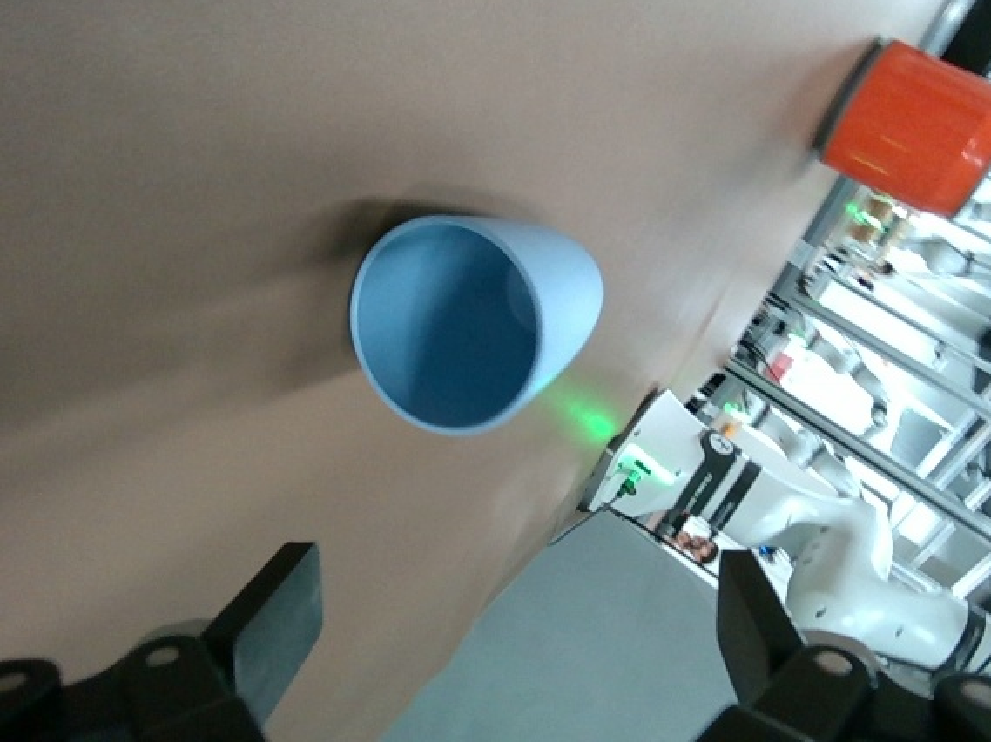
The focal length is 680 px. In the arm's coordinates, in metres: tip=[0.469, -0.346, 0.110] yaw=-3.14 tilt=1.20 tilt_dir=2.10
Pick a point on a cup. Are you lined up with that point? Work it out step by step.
Cup: at (474, 321)
Going straight down, the gripper lands at: (212, 332)
Gap right in the picture ≈ 0.084 m
Gap up in the picture ≈ -0.083 m
Picture right, in the arm's axes = (cos(yaw), sin(yaw)) = (cos(-3.14), sin(-3.14)) = (-1.000, -0.002)
Picture up, in the arm's axes = (-sin(yaw), cos(yaw)) = (0.002, -1.000)
Move = gap right * picture right + gap up * picture up = 0.084 * (-1.000, -0.002) + (-0.083) * (0.002, -1.000) = (-0.084, 0.083) m
Goal = tip + move = (0.469, -0.346) + (-0.084, 0.083) = (0.385, -0.263) m
Distance to move = sqrt((-0.084)^2 + 0.083^2) = 0.118 m
Lined up (within 0.02 m)? 0.118 >= 0.02, so no
